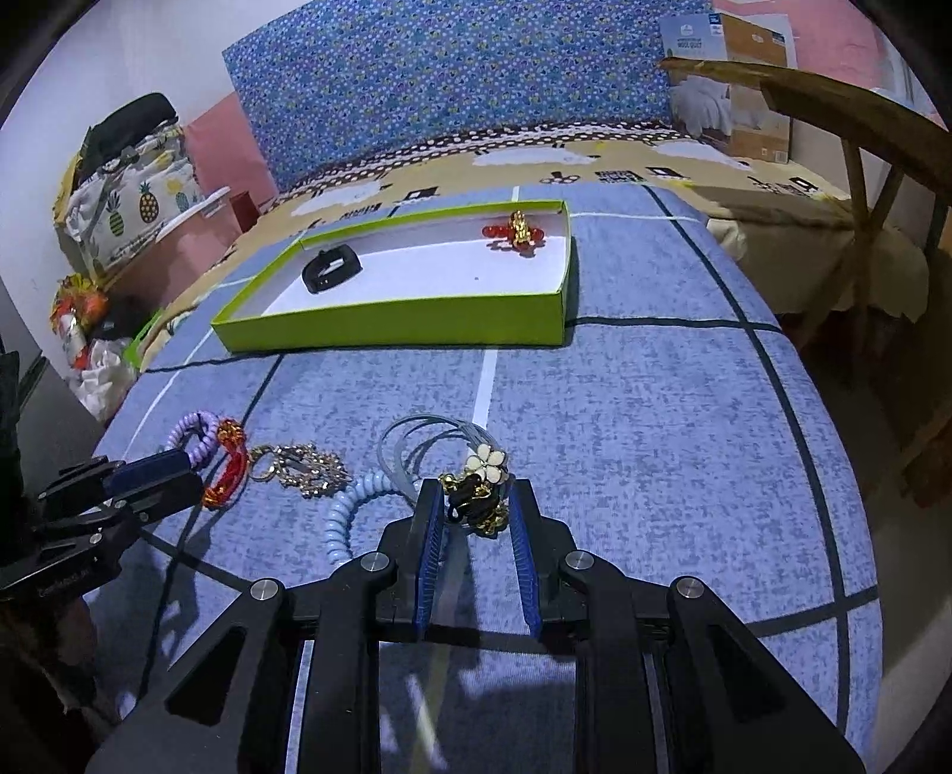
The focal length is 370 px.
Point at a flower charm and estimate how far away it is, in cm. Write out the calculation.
Location: (487, 463)
Edges: (469, 456), (505, 470)
Size in the image = √((505 - 469)² + (470 - 456)²) = 39 px
True size ≈ 1.5 cm
Distance from the camera = focal length × true size / size in the image = 370 × 1.5 / 39 = 14.2 cm
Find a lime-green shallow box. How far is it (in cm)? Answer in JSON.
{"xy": [431, 283], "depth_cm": 26.2}
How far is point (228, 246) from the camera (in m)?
0.97
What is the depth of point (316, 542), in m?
0.14
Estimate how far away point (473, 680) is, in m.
0.09
